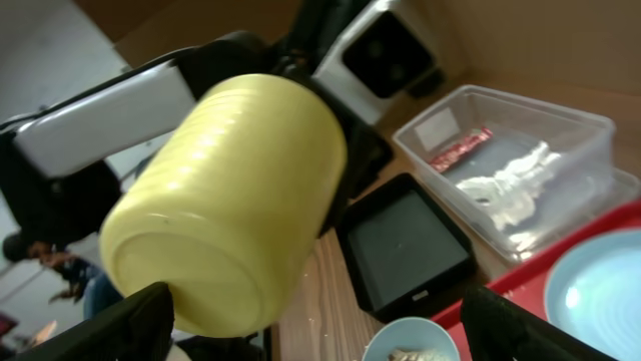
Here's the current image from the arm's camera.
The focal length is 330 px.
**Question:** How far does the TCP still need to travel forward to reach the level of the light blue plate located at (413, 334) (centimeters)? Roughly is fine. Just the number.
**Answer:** 22

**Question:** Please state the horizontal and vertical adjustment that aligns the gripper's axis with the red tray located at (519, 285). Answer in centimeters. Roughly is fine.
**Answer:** right: 25 / down: 21

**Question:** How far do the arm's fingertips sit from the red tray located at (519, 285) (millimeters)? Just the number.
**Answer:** 405

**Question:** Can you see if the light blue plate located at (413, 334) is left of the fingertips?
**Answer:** nope

